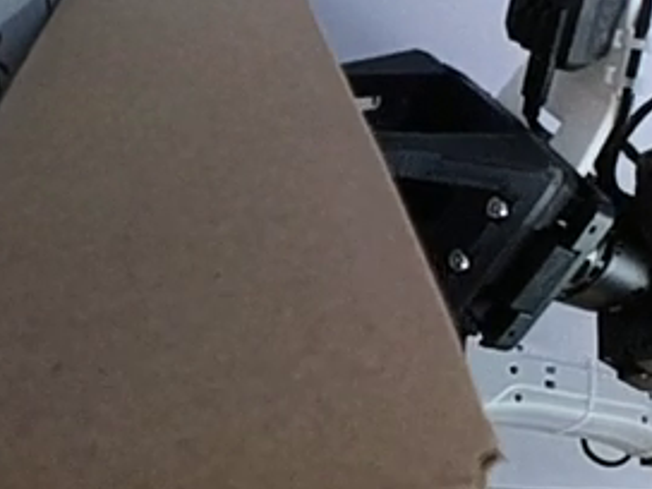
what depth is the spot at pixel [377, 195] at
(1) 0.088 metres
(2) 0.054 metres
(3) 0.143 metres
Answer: 1
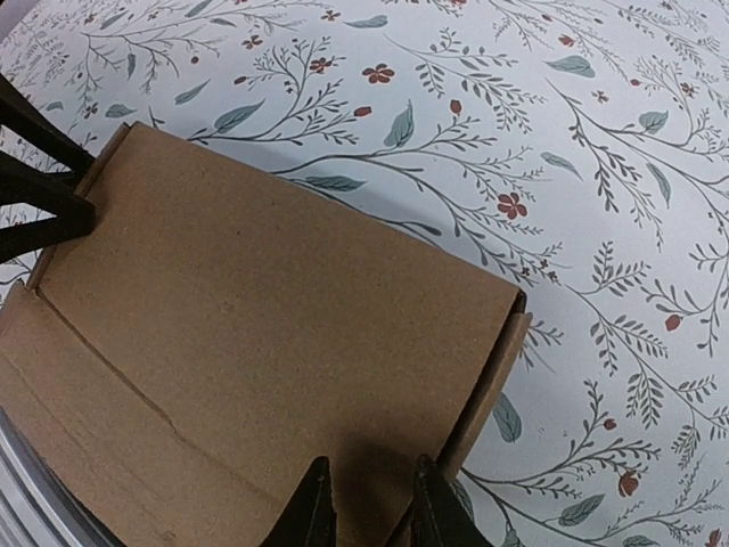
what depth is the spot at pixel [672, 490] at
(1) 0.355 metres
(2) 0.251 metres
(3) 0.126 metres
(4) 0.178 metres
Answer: 3
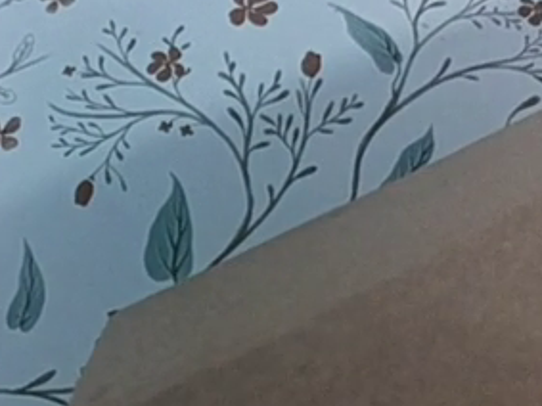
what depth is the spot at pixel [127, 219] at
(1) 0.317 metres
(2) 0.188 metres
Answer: 2
